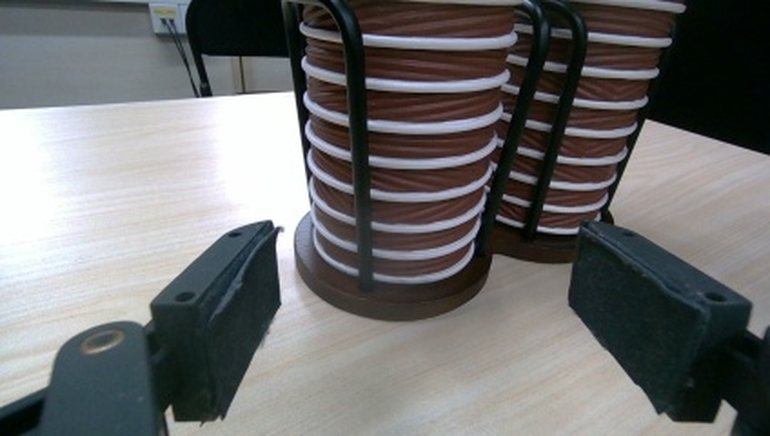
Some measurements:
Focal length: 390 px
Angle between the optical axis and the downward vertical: 59 degrees
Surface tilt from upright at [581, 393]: 90 degrees
